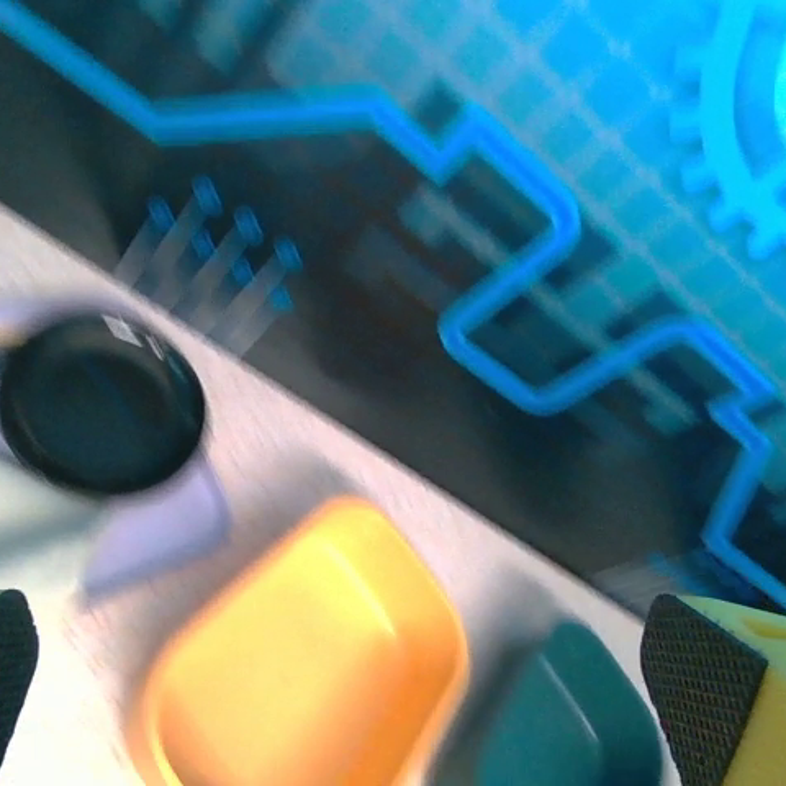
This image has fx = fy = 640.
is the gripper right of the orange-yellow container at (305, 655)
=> Yes.
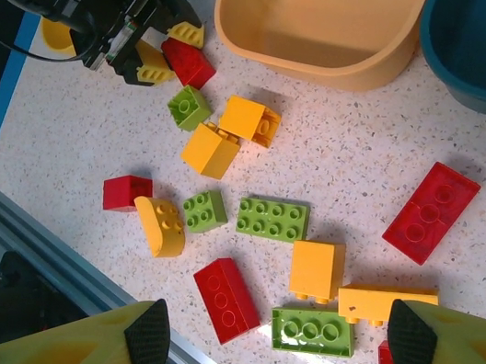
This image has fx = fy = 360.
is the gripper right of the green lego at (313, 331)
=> No.
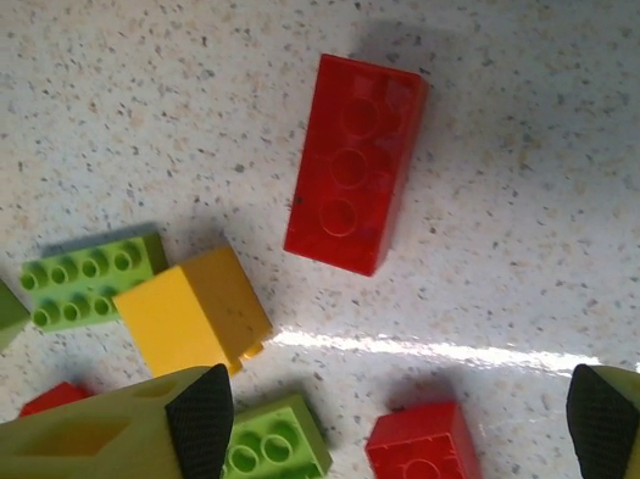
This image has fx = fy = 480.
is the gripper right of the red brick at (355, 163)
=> Yes.
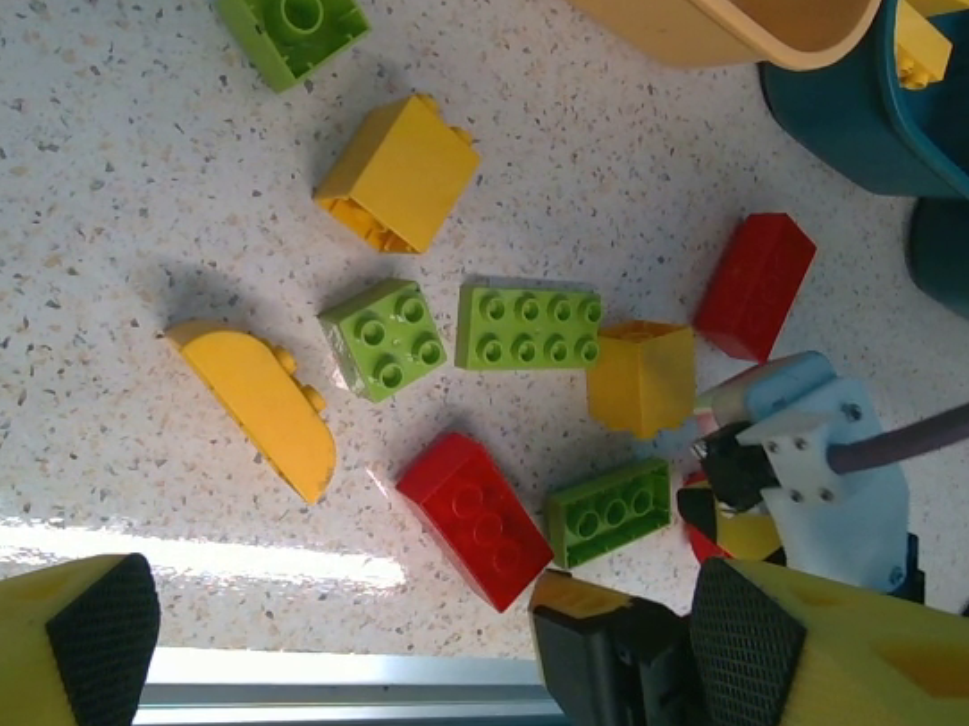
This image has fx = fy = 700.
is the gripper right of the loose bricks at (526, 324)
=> No.
